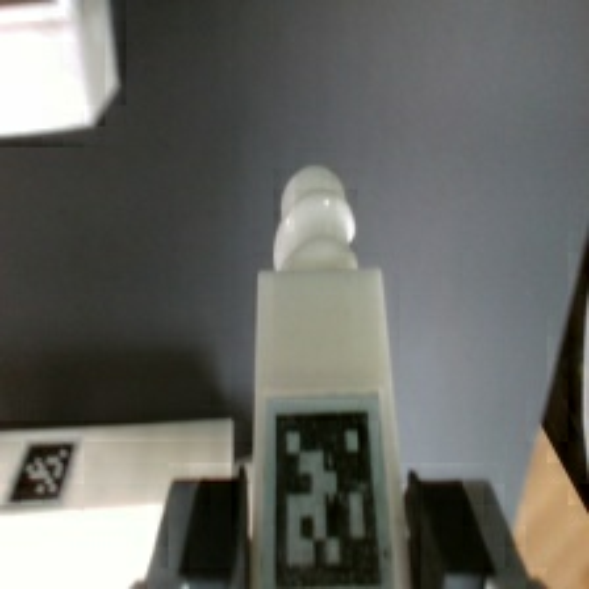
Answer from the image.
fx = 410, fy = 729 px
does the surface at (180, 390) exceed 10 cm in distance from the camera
yes

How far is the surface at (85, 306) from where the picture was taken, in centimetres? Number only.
18

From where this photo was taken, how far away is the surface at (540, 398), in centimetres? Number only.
23

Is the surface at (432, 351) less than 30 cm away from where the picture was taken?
yes

